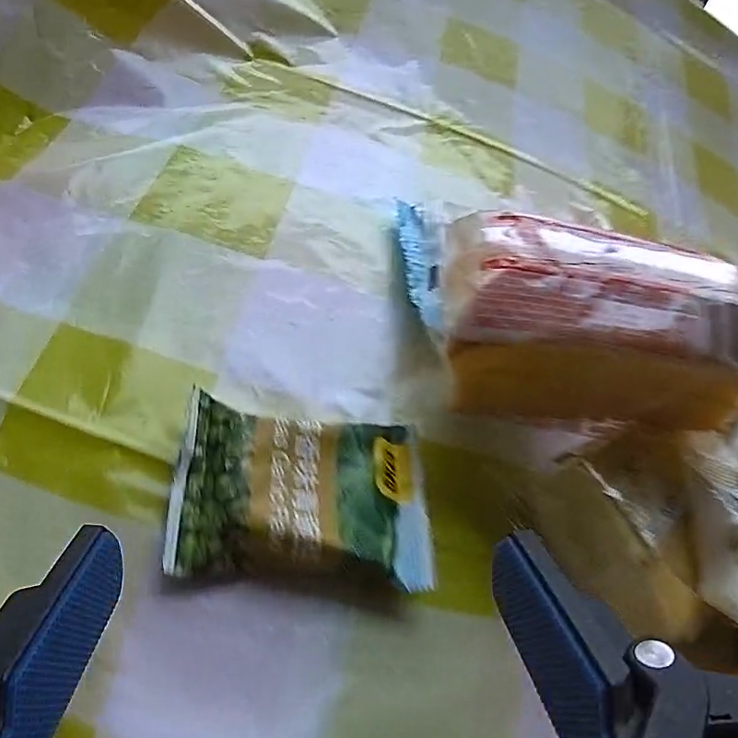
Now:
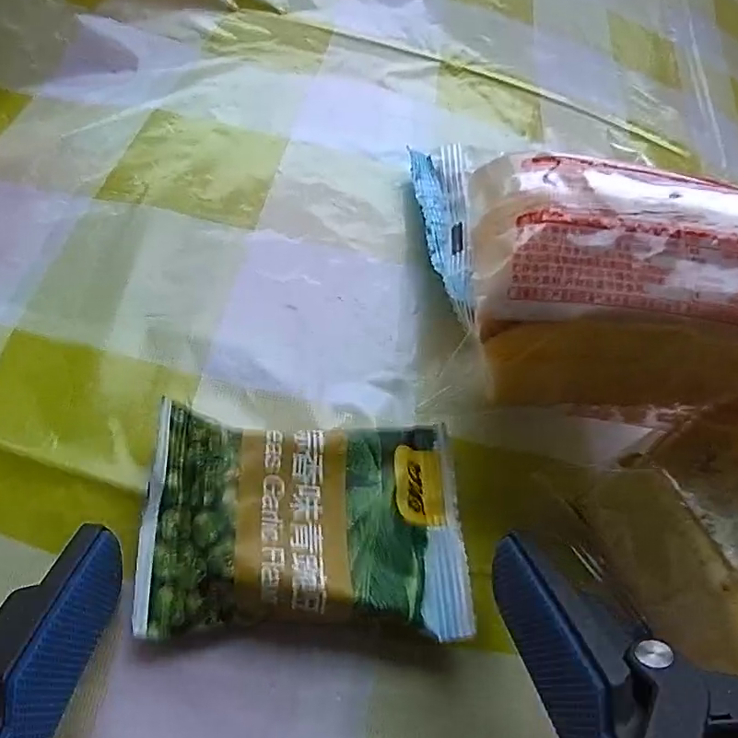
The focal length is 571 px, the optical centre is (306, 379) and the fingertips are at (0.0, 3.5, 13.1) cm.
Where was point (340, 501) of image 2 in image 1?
[332, 475]
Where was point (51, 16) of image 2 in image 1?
[89, 47]
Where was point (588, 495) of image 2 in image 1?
[529, 485]
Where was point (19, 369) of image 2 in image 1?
[65, 355]
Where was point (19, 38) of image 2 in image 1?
[60, 63]
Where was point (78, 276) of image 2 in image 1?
[114, 284]
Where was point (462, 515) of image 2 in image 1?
[428, 495]
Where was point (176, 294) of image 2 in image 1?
[198, 305]
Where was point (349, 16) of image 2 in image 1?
[351, 72]
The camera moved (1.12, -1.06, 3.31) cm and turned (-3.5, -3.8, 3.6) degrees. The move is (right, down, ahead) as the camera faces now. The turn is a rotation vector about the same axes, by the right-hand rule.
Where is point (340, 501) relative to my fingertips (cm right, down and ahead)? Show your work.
Match in image 1: (332, 475)
Lens distortion: small
Corrected for the turn = (332, 475) rotated by (3.5, 3.8, -3.6) degrees = (375, 437)
Parallax in y = 437 − 501 = -64 px
Pixels from centre = 437 − 379 = 58 px
Depth = (focal length × move down − pixels from centre × move ahead) ÷ parallax = (571 × (-1.06) − 58 × 3.31) ÷ (-64) = (-605.26 − 191.98) ÷ (-64) = -797.24 ÷ (-64) = 12.5 cm
Right of the camera = (x − centre x) × depth ÷ focal length = (340 − 306) × 12.5 ÷ 571 = 0.7 cm
Down from the camera = (y − centre y) × depth ÷ focal length = (501 − 379) × 12.5 ÷ 571 = 2.7 cm
Offset = (right, down, depth) − fingertips = (0.7, 2.7, 12.5) − (0.0, 3.5, 13.1) = (0.7, -0.8, -0.6) cm
Between the fingers? yes
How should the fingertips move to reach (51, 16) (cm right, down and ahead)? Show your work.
Match in image 1: (89, 47)
Lens distortion: too large to triangulate
Depth ≈ 20.2 cm
Right of the camera ≈ -11.6 cm
Down from the camera ≈ -16.6 cm
Offset = (right, down, depth) − fingertips = (-11.6, -16.6, 20.2) − (0.0, 3.5, 13.1) = (-11.6, -20.1, 7.1) cm
Between the fingers? no
